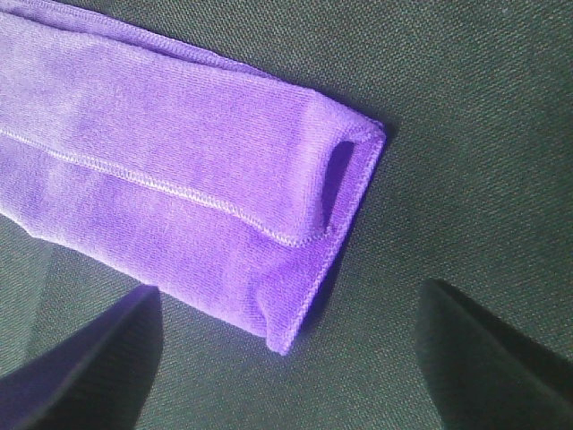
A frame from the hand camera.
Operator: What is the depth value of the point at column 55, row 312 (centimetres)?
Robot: 25.4 cm or so.
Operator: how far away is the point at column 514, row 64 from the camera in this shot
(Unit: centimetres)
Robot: I'd say 18.5 cm.
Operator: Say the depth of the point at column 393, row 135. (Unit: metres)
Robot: About 0.201 m.
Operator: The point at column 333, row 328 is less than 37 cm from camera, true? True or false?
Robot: True
